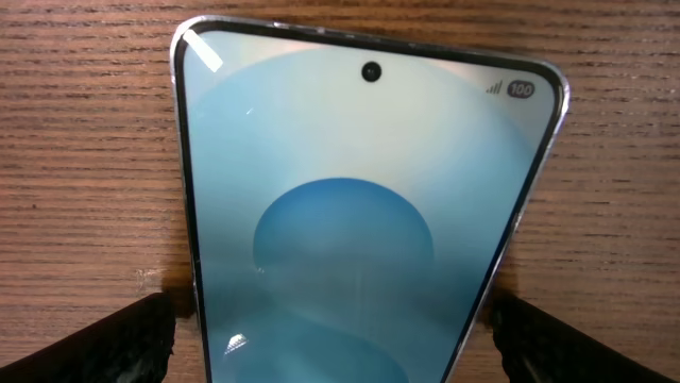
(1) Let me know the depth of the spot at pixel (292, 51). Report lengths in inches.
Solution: 2.5 in
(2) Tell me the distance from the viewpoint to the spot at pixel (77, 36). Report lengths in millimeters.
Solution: 66 mm
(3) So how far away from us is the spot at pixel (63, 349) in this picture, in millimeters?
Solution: 62 mm
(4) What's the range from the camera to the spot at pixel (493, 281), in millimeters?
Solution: 90 mm
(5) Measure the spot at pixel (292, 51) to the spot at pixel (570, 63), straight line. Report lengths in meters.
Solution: 0.054 m
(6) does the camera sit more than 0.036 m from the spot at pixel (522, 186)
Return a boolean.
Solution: True
